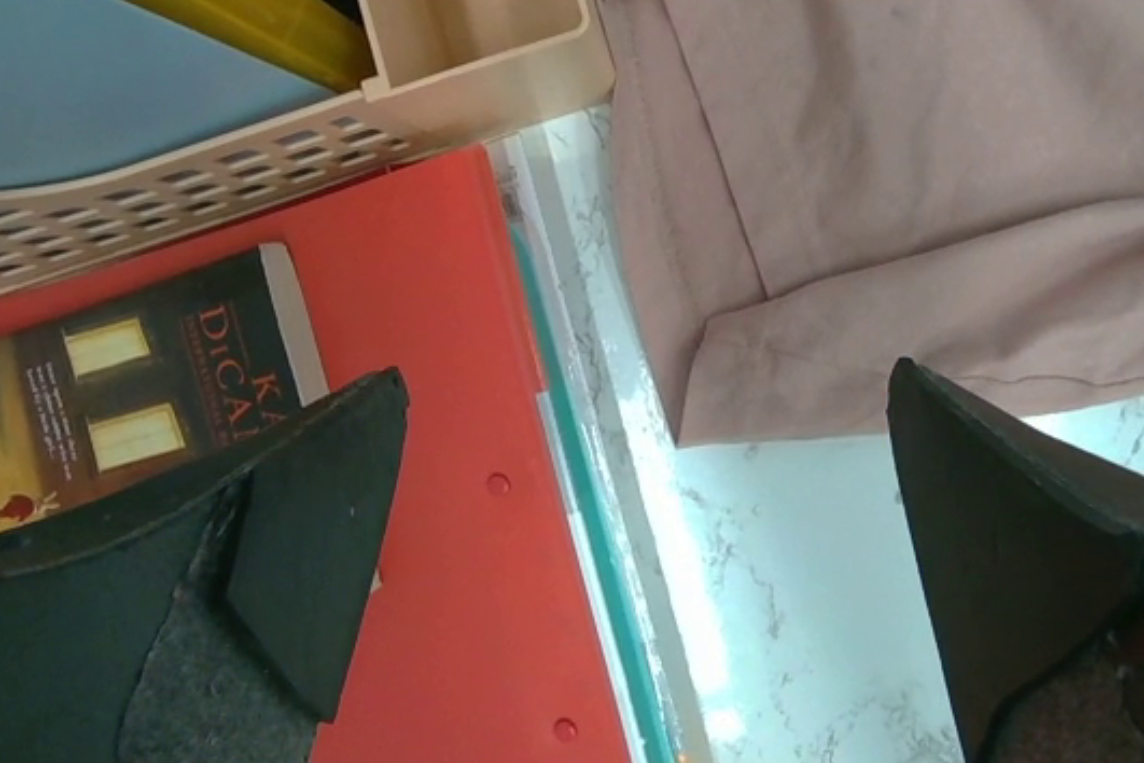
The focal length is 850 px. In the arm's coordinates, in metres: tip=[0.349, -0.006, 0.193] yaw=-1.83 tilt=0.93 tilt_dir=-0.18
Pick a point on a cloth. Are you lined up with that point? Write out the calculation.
Cloth: at (972, 31)
Going straight down, the gripper lands at: (696, 353)
Offset right in the image ≈ 0.104 m
Offset up in the image ≈ 0.121 m
Image right, in the arm's axes = (cos(yaw), sin(yaw)) = (cos(-1.83), sin(-1.83)) = (-0.256, -0.967)
Image up, in the arm's axes = (-sin(yaw), cos(yaw)) = (0.967, -0.256)
Move = offset right × image right + offset up × image up = 0.104 × (-0.256, -0.967) + 0.121 × (0.967, -0.256) = (0.090, -0.132) m
Goal = tip + move = (0.349, -0.006) + (0.090, -0.132) = (0.439, -0.138) m
Length of the move = √(0.090² + (-0.132)²) = 0.160 m
Lined up (within 0.02 m)? 0.160 ≥ 0.02, so no
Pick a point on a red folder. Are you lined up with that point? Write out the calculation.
Red folder: at (479, 690)
Going straight down, the gripper lands at: (696, 353)
Offset right in the image ≈ -0.074 m
Offset up in the image ≈ -0.117 m
Image right, in the arm's axes = (cos(yaw), sin(yaw)) = (cos(-1.83), sin(-1.83)) = (-0.256, -0.967)
Image up, in the arm's axes = (-sin(yaw), cos(yaw)) = (0.967, -0.256)
Move = offset right × image right + offset up × image up = -0.074 × (-0.256, -0.967) + (-0.117) × (0.967, -0.256) = (-0.094, 0.102) m
Goal = tip + move = (0.349, -0.006) + (-0.094, 0.102) = (0.255, 0.096) m
Length of the move = √((-0.094)² + 0.102²) = 0.139 m
Lined up (within 0.02 m)? 0.139 ≥ 0.02, so no
